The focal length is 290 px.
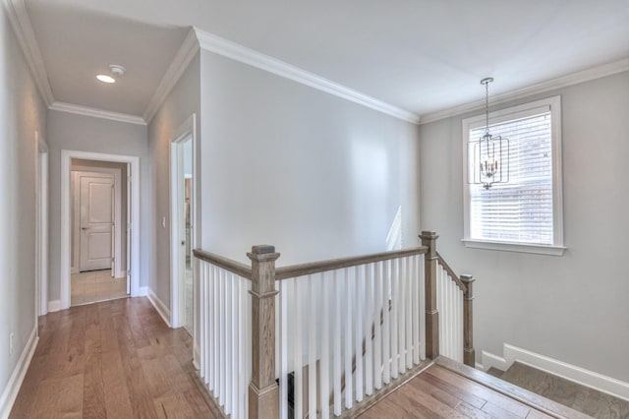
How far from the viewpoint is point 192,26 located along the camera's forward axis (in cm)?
212

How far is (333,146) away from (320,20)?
1.29m

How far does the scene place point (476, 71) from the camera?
9.51 ft

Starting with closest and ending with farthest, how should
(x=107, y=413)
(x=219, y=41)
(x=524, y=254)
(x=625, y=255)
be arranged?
(x=107, y=413), (x=219, y=41), (x=625, y=255), (x=524, y=254)

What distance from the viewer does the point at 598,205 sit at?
9.37 feet

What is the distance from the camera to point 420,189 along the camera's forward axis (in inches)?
172

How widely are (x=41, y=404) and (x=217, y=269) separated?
141 centimetres

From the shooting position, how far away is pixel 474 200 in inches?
149

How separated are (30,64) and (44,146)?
113 cm

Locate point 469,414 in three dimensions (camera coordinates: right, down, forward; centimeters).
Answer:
(94, 125, 176)

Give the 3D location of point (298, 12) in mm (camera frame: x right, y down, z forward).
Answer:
(-112, -1355, 1995)

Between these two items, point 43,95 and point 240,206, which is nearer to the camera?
point 240,206

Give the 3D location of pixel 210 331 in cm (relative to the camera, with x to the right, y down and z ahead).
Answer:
(-70, 83, 196)

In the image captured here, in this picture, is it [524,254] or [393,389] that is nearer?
[393,389]

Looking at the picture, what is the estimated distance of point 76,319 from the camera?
3.27m

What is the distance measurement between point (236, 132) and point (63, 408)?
218 cm

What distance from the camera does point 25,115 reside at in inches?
91.0

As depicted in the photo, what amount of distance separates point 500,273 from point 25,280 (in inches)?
187

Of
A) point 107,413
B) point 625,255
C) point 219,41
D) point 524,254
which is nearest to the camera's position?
point 107,413

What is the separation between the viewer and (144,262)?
163 inches

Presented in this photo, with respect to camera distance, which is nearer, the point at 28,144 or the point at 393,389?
the point at 393,389

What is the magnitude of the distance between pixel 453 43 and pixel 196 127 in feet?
7.25

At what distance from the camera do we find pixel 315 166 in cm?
298
